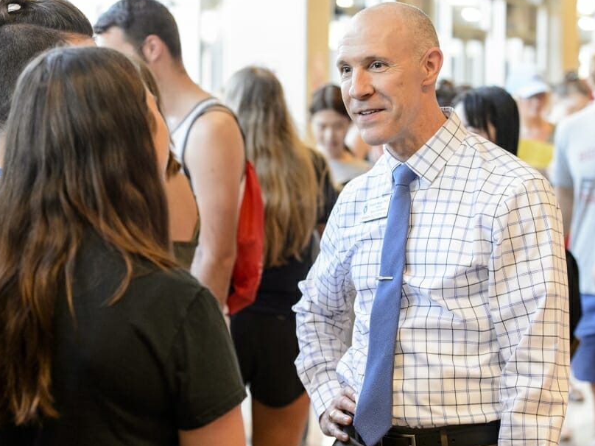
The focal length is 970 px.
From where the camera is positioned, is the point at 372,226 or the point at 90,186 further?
the point at 372,226

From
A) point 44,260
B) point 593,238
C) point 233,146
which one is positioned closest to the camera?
point 44,260

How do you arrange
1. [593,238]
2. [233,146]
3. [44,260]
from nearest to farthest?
[44,260], [233,146], [593,238]

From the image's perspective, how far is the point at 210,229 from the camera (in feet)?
9.84

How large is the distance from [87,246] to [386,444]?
0.86m

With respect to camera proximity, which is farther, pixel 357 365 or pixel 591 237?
pixel 591 237

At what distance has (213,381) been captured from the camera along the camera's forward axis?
4.82ft

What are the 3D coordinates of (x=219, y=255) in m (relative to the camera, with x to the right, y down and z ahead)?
(-0.25, 0.10, 3.04)

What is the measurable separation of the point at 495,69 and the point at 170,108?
14.0m

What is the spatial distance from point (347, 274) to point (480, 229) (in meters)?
0.41

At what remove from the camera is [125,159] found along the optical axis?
1.48 meters

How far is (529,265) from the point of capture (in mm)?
1894

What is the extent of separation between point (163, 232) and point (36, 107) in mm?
272

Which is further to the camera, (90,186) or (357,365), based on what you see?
(357,365)

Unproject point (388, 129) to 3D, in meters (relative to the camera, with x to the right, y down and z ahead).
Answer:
(0.19, -0.20, 2.04)

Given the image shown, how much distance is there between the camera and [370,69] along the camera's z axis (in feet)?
6.72

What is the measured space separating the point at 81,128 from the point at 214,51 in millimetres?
9098

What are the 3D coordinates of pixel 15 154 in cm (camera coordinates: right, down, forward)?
(-43, -11, 150)

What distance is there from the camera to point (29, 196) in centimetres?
148

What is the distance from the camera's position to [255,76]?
373 cm

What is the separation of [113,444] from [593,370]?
3.28 m

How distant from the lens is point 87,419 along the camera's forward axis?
144cm

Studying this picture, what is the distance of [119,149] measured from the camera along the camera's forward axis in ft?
4.85
